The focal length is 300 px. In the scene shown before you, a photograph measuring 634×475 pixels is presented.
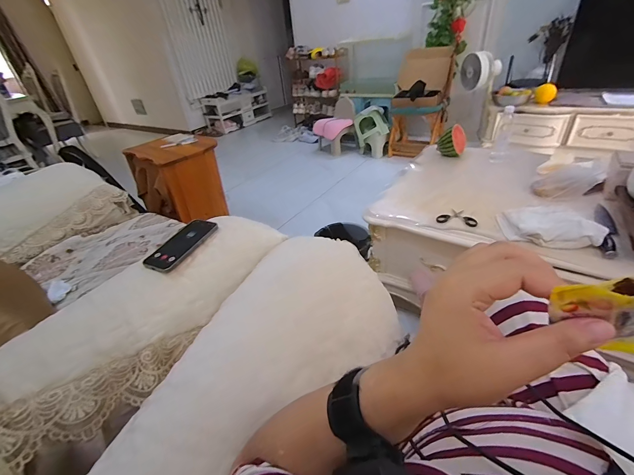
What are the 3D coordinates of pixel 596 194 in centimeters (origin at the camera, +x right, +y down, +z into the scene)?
(95.6, -14.6, 102.8)

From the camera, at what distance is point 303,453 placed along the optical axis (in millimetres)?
286

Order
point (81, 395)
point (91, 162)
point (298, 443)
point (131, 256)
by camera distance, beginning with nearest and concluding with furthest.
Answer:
point (298, 443)
point (81, 395)
point (131, 256)
point (91, 162)

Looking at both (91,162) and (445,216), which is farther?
(91,162)

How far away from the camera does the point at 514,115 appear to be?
2.36m

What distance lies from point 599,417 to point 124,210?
1.58m

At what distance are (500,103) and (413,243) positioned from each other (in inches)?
81.02

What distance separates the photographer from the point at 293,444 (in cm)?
29.0

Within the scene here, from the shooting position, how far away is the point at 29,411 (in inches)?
16.62

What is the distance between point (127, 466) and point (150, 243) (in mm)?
909

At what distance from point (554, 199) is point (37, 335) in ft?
4.55

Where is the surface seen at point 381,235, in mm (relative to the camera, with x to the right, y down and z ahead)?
(238, -7, 1111)

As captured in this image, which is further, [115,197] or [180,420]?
[115,197]

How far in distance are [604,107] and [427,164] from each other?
1710 mm

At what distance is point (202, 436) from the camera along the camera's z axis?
35.3 centimetres

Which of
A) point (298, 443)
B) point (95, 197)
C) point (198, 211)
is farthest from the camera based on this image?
point (198, 211)

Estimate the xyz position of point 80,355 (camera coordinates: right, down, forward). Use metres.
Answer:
(-0.371, 0.186, 0.473)

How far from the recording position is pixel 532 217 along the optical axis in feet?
2.88

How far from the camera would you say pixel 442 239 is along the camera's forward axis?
37.60 inches

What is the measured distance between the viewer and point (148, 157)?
137.5cm

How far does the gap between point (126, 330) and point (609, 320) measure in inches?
23.46

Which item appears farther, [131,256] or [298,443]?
[131,256]

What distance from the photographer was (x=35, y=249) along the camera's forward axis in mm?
1080
